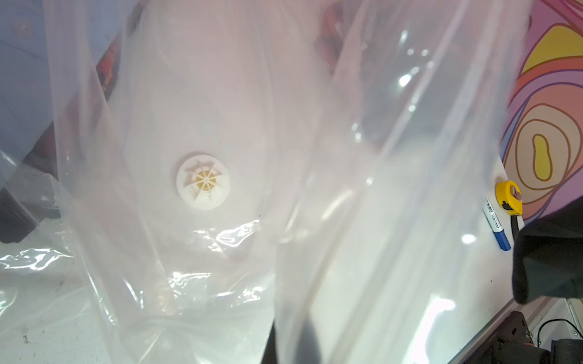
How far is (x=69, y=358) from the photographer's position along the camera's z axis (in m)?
0.214

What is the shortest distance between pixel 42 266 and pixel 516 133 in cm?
86.7

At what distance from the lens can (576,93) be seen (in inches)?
21.35

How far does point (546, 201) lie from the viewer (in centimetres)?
62.4

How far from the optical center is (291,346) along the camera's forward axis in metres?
0.075

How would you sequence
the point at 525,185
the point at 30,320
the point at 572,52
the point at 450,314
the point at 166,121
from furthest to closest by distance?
the point at 525,185 → the point at 572,52 → the point at 450,314 → the point at 166,121 → the point at 30,320

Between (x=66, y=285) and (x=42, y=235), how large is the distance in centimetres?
4.2

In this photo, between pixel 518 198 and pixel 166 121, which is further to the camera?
pixel 518 198

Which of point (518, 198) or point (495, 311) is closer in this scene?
point (495, 311)

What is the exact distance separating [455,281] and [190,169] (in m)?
0.439

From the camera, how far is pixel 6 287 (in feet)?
0.661

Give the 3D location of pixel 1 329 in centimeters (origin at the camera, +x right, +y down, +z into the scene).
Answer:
(-21.1, 10.0, 19.8)

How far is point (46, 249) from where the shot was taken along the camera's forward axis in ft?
0.704

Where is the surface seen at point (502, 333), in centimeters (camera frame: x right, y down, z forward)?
(35.1, 23.6, 46.8)

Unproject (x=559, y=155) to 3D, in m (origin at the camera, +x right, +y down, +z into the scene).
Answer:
(0.577, -0.054, 0.588)

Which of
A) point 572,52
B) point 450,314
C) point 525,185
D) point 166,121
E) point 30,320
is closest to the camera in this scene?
point 30,320

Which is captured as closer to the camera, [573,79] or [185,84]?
[185,84]

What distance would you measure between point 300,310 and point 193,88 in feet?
0.843

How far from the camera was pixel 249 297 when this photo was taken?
0.283 m

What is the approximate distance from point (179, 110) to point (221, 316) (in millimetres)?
200

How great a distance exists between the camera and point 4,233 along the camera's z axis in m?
0.200

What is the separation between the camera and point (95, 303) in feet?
0.737

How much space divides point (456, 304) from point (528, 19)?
1.948 ft
